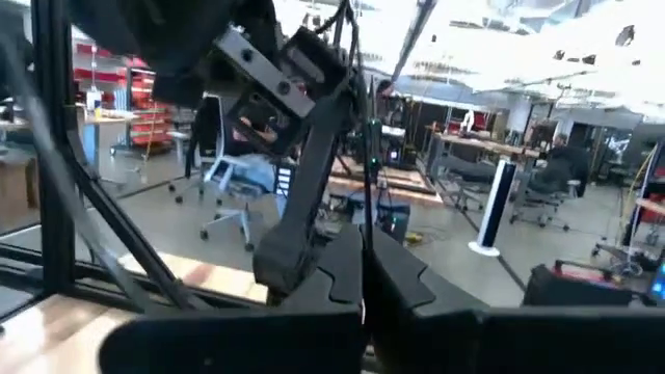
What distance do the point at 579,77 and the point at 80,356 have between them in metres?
5.108

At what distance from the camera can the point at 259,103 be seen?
0.160 meters

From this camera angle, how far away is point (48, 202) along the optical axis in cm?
48.3

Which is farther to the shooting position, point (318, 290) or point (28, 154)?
point (28, 154)

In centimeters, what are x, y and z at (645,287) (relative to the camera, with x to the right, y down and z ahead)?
(260.5, 85.3, 274.7)

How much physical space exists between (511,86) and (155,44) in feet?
15.829

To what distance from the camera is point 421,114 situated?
13.672ft

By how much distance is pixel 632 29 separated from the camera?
12.197ft

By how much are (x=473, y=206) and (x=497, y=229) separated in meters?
0.956

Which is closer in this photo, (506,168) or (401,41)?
(506,168)

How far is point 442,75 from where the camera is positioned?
4.290 m

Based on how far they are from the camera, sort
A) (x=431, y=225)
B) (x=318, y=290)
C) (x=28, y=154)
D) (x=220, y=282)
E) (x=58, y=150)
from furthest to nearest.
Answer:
1. (x=431, y=225)
2. (x=28, y=154)
3. (x=220, y=282)
4. (x=58, y=150)
5. (x=318, y=290)

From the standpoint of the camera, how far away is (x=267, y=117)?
163 mm

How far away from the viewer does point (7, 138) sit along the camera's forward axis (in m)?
2.310

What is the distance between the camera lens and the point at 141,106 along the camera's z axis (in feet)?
12.683

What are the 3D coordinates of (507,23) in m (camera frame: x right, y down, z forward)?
(2.144, -1.957, 4.032)

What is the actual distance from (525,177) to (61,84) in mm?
4445
